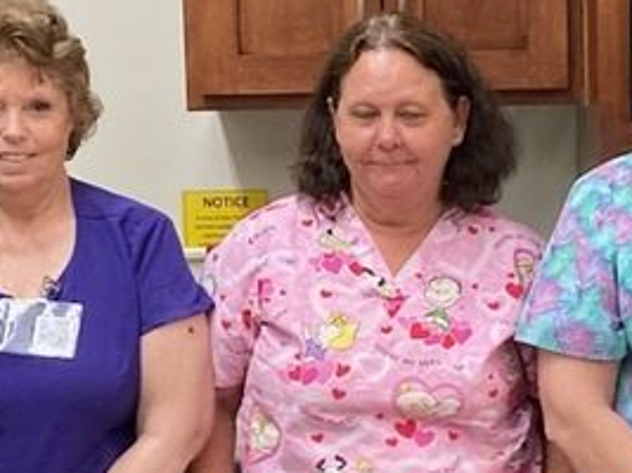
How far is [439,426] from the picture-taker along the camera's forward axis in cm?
186

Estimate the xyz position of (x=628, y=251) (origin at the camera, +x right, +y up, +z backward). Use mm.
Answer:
(333, -16, -1754)

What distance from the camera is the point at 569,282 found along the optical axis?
5.83 ft

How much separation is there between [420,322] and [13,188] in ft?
1.56

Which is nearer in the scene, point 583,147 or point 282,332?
point 282,332

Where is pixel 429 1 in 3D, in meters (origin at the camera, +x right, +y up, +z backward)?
(0.16, 0.33, -2.32)

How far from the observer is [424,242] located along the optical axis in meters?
1.93

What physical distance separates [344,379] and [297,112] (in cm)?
90

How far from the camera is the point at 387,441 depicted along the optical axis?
6.09 ft

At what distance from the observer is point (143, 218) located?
1.92m

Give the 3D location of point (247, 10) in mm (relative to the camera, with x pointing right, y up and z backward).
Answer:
(-96, 317, -2335)

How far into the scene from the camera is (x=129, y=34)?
2.73m

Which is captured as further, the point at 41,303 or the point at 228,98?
the point at 228,98

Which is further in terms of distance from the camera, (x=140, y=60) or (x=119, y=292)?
(x=140, y=60)

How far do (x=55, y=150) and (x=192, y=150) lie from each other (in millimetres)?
909

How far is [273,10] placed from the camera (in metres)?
2.33

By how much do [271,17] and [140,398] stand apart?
0.69 meters

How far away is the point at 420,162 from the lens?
74.5 inches

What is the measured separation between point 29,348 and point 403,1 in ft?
2.57

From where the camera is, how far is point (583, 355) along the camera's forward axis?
5.79 feet

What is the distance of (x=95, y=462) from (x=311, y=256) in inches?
13.3
